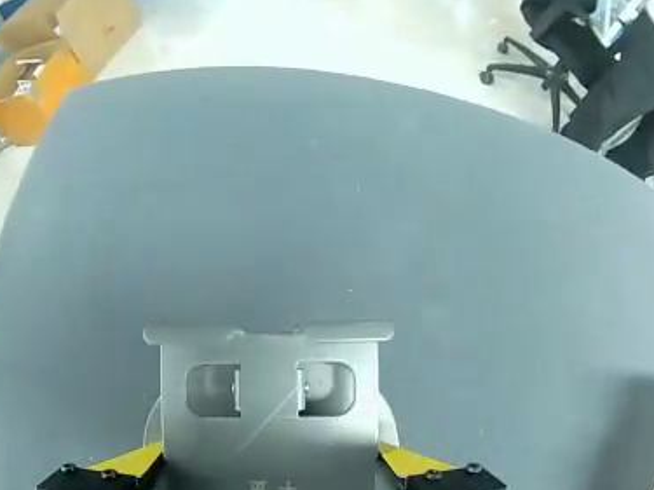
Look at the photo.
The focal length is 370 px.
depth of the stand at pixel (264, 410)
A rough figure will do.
9 centimetres
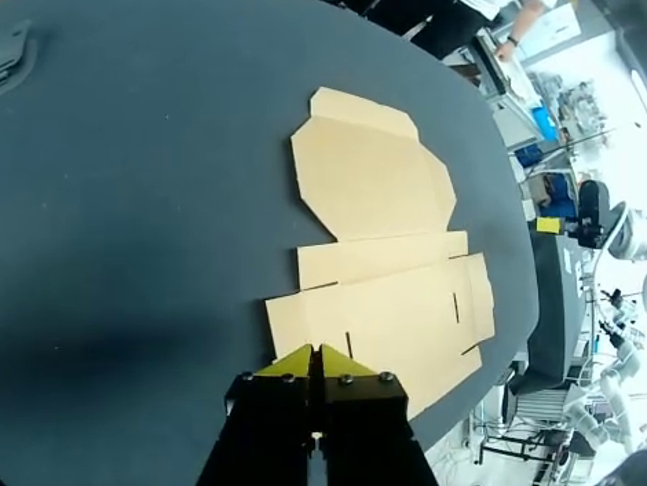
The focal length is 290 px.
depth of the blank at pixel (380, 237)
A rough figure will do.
31 centimetres
